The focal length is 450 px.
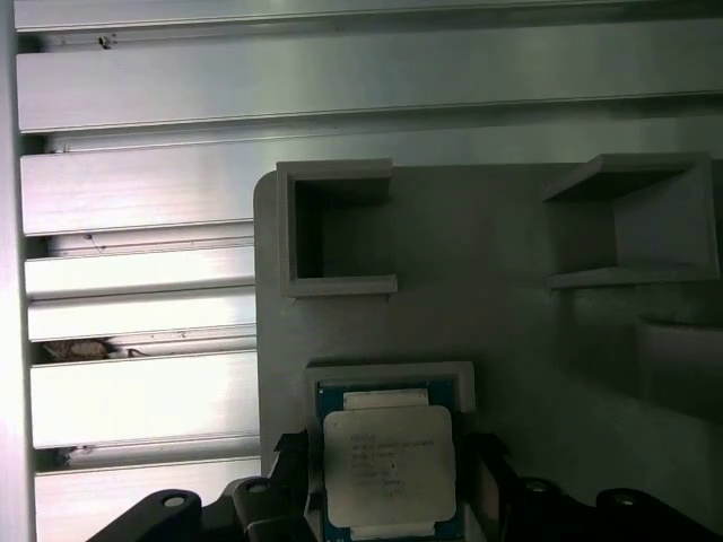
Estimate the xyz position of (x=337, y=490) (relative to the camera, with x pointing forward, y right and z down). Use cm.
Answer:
(14.5, -0.8, 7.0)

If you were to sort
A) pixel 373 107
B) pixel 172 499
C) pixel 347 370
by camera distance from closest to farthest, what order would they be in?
pixel 172 499
pixel 347 370
pixel 373 107

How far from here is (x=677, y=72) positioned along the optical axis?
0.577ft

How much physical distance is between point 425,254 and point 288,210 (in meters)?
0.060

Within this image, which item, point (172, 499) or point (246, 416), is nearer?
point (172, 499)

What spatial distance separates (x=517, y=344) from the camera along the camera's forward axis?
164mm

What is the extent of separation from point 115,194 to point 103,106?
3.5 cm

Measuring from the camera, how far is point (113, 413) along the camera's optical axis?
165mm

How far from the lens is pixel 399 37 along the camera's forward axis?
0.173 metres

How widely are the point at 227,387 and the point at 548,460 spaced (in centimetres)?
12.1

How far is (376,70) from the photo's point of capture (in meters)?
0.173

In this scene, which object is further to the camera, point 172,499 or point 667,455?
point 667,455

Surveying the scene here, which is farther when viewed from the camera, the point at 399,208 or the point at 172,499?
the point at 399,208

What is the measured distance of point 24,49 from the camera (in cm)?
17.2

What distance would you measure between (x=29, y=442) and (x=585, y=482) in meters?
0.206

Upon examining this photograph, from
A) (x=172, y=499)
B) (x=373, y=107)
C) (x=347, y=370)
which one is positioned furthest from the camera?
(x=373, y=107)

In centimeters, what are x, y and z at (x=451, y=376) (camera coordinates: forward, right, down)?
(15.1, 3.0, 3.4)

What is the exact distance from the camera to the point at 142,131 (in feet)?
0.558

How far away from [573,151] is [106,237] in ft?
0.601

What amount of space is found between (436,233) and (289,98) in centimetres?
7.7

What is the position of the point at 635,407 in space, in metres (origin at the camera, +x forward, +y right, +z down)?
(0.164, 0.102, 0.049)

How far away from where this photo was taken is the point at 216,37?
0.568 feet

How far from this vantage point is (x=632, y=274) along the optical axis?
0.430 ft
